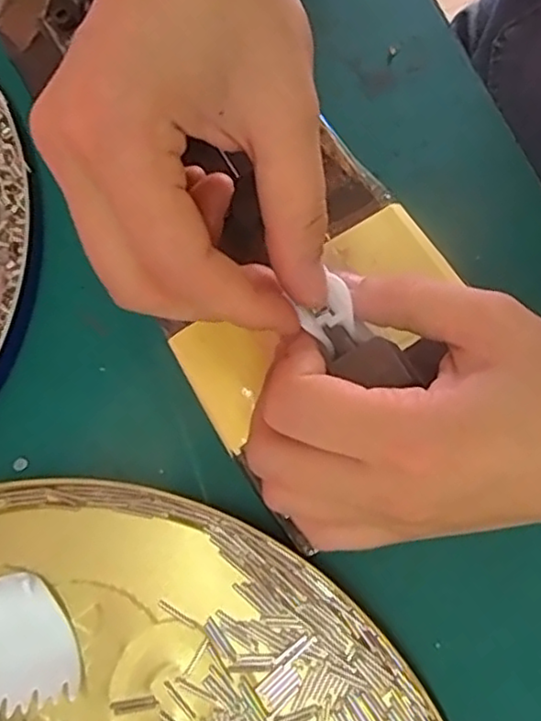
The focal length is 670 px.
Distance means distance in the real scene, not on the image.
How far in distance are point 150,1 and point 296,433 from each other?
118 mm

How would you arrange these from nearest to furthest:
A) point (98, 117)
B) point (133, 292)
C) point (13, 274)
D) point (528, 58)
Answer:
point (98, 117) → point (133, 292) → point (13, 274) → point (528, 58)

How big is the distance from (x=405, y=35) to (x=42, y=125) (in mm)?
184

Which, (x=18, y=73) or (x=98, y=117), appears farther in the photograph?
(x=18, y=73)

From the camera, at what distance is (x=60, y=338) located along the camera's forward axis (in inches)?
10.90

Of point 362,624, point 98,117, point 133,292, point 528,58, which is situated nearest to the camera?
point 98,117

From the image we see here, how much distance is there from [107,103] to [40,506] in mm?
160

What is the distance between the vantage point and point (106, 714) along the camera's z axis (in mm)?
239

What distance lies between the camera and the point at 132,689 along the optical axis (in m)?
0.24

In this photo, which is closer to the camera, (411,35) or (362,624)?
(362,624)

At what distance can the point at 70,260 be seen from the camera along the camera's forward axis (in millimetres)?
280

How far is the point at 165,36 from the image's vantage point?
16.5cm

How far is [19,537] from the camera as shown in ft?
0.85

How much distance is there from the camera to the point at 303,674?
23.4 cm

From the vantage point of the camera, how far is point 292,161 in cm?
18.5

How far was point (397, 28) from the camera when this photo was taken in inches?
11.55

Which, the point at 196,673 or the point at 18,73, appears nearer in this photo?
the point at 196,673

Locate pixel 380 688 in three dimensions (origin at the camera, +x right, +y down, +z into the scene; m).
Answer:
(0.038, 0.113, 0.230)

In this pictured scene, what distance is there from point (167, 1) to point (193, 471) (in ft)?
0.52

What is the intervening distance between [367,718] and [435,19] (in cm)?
28.0

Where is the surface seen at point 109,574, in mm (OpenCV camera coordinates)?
(-59, 79, 251)

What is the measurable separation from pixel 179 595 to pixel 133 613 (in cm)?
1.8

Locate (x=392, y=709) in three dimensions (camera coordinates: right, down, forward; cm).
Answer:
(4.2, 11.9, 22.7)
